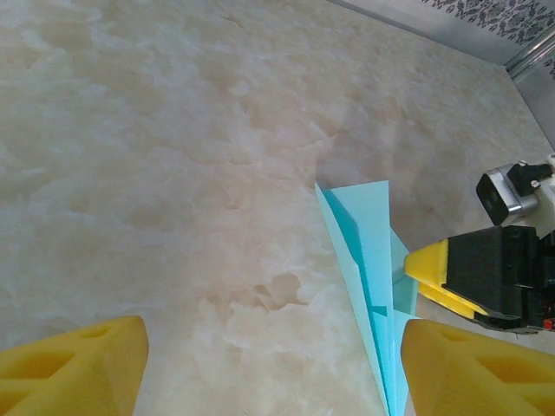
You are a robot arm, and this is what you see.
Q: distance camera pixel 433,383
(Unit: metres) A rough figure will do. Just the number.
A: 0.08
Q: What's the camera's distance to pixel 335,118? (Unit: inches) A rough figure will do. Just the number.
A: 15
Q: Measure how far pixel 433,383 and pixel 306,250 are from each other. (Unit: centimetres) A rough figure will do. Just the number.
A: 21
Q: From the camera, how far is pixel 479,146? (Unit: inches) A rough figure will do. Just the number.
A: 20
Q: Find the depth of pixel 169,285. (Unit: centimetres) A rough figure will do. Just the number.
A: 23
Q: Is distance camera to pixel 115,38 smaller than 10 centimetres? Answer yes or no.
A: No.
